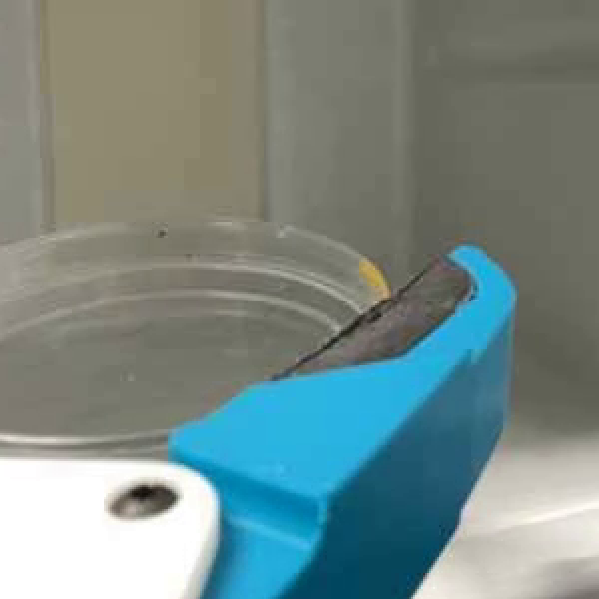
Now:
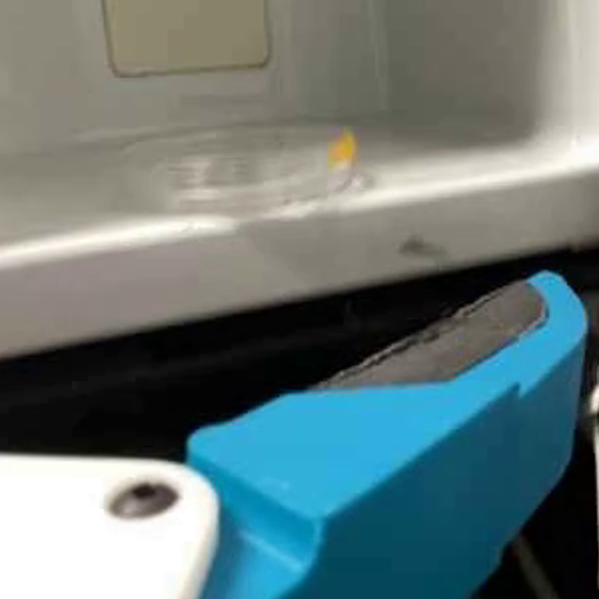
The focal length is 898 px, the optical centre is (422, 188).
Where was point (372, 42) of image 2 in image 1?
[393, 216]
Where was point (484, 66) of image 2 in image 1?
[553, 294]
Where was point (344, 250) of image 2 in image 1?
out of view
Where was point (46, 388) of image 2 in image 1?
out of view
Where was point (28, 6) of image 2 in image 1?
out of view
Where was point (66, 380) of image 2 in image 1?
out of view
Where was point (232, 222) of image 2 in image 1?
out of view
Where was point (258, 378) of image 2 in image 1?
out of view
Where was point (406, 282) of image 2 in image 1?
out of view
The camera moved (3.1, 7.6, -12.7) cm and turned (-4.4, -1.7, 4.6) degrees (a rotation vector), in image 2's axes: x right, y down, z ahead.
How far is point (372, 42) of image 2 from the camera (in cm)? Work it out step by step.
In image 1: (393, 216)
Lens distortion: small
Corrected for the turn = (393, 216) rotated by (4.4, 1.7, -4.6) degrees = (419, 148)
Shift in y = 148 - 42 = 106 px
Pixels from centre = 148 - 188 = -40 px
Depth = (focal length × move down - pixels from centre × move ahead) / shift = (898 × 7.6 - (-40) × (-12.7)) / 106 = (6824.8 - 508) / 106 = 6316.8 / 106 = 59.6 cm
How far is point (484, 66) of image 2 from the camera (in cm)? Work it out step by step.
In image 1: (553, 294)
Lens distortion: small
Corrected for the turn = (553, 294) rotated by (4.4, 1.7, -4.6) degrees = (585, 213)
Shift in y = 213 - 66 = 147 px
Pixels from centre = 213 - 188 = 25 px
Depth = (focal length × move down - pixels from centre × move ahead) / shift = (898 × 7.6 - 25 × (-12.7)) / 147 = (6824.8 - (-317.5)) / 147 = 7142.3 / 147 = 48.6 cm
